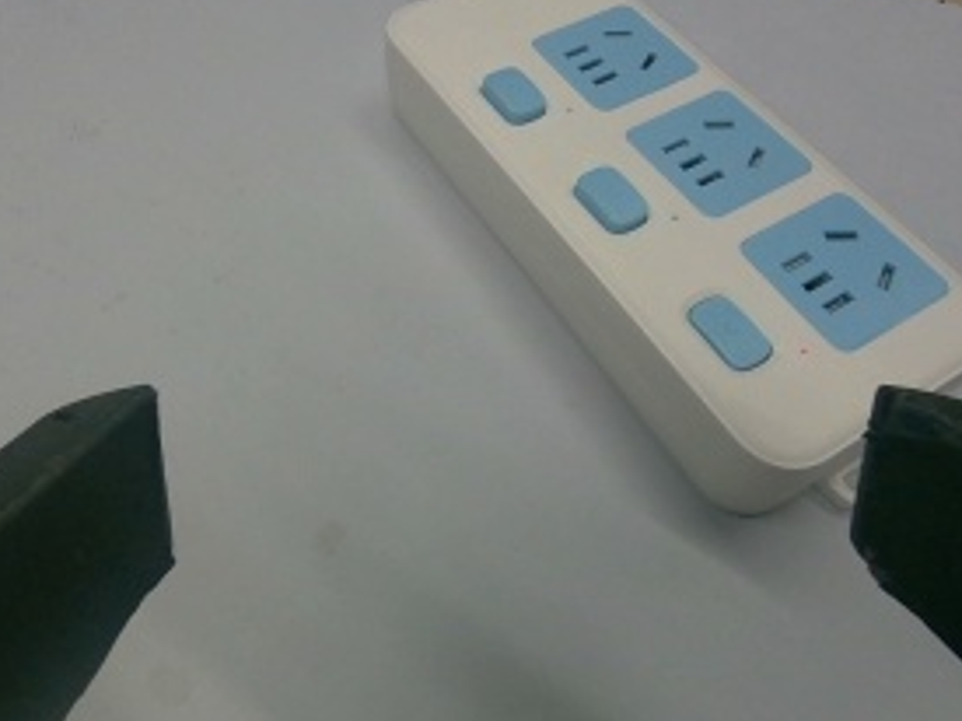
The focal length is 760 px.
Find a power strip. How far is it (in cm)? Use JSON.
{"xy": [680, 215], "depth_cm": 17.7}
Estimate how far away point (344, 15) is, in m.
0.27
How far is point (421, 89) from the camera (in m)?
0.21
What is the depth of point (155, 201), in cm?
22.0
